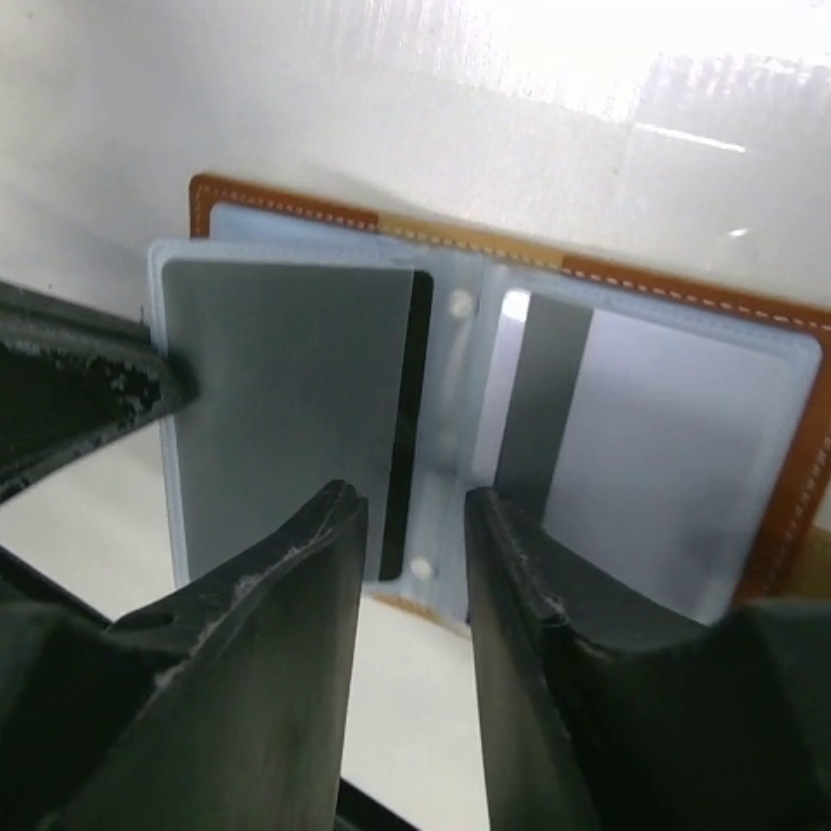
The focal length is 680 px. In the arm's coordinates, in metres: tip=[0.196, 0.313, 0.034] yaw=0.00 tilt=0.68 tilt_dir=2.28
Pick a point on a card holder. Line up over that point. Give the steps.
Card holder: pixel (669, 416)
Where the gripper would land: (445, 476)
Offset right in the image ≈ 0.046 m
Offset up in the image ≈ 0.022 m
Image right, in the arm's axes = (cos(yaw), sin(yaw)) = (cos(0.00), sin(0.00)) = (1.000, 0.000)
Image up, in the arm's axes = (-sin(yaw), cos(yaw)) = (0.000, 1.000)
Move = offset right * image right + offset up * image up = 0.046 * (1.000, 0.000) + 0.022 * (0.000, 1.000) = (0.046, 0.022) m
Goal = tip + move = (0.196, 0.313) + (0.046, 0.022) = (0.242, 0.335) m
Length of the move = sqrt(0.046^2 + 0.022^2) = 0.051 m
Lined up before the move (within 0.02 m)? 0.051 >= 0.02, so no
